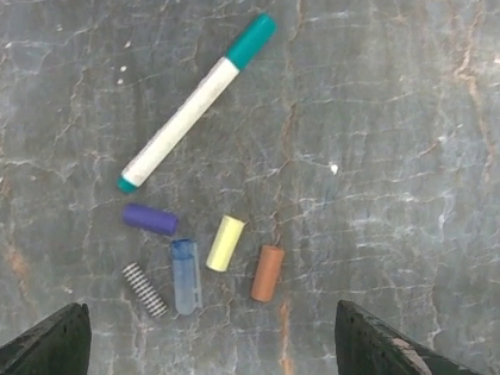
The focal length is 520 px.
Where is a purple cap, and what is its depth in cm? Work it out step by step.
Location: (141, 216)
Opposite edges: (123, 212), (176, 226)
Apparent size = √((176 - 123)² + (226 - 212)²) = 55 px
Physical size ≈ 3.2 cm
Distance from the camera = focal length × physical size / apparent size = 520 × 3.2 / 55 = 30.3 cm
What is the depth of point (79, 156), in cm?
30.6
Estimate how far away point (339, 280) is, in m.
0.293
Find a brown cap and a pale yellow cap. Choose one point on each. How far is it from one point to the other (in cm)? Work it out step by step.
Brown cap: pixel (270, 257), depth ≈ 28.7 cm
Pale yellow cap: pixel (229, 233), depth ≈ 29.2 cm
Difference across the image ≈ 2.7 cm
Depth difference = 29.2 - 28.7 = 0.5 cm
Straight-line distance = √(difference across the image² + depth difference²) = √(2.7² + 0.5²) = 2.7 cm
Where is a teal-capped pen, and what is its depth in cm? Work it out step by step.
Location: (249, 43)
Opposite edges: (122, 189), (270, 18)
Apparent size = √((270 - 122)² + (189 - 18)²) = 226 px
Physical size ≈ 12.3 cm
Distance from the camera = focal length × physical size / apparent size = 520 × 12.3 / 226 = 28.3 cm
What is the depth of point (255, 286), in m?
0.292
